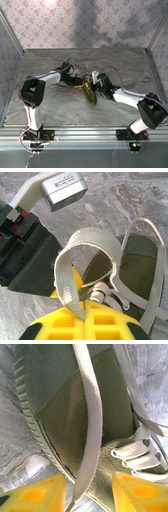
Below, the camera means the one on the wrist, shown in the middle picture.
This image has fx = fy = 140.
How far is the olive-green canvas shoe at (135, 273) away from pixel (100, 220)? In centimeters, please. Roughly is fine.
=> Straight line: 15 cm.
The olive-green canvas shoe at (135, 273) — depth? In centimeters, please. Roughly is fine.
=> Around 16 cm.
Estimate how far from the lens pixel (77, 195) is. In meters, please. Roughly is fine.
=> 0.14 m.
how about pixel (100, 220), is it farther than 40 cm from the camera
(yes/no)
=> no
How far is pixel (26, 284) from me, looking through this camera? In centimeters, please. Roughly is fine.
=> 11 cm or so.
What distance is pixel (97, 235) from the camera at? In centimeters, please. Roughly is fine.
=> About 7 cm.
